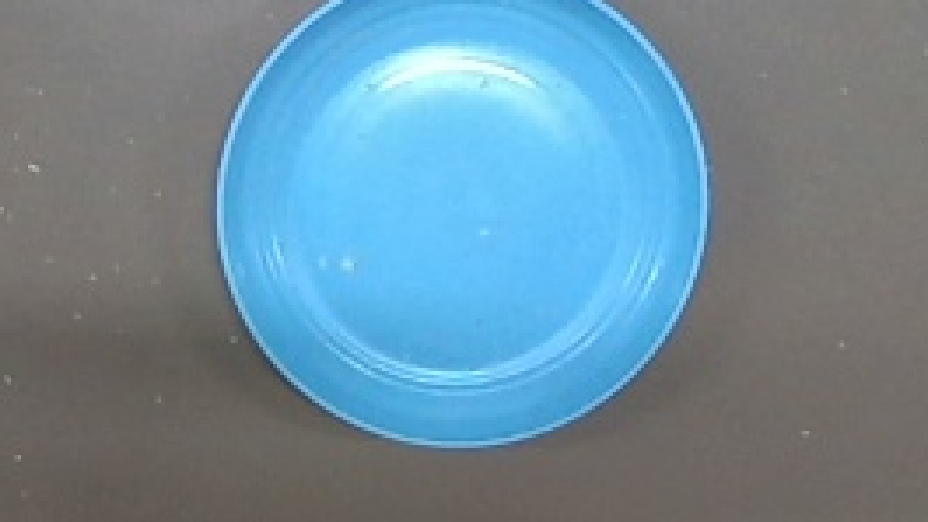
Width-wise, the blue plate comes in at 198 millimetres.
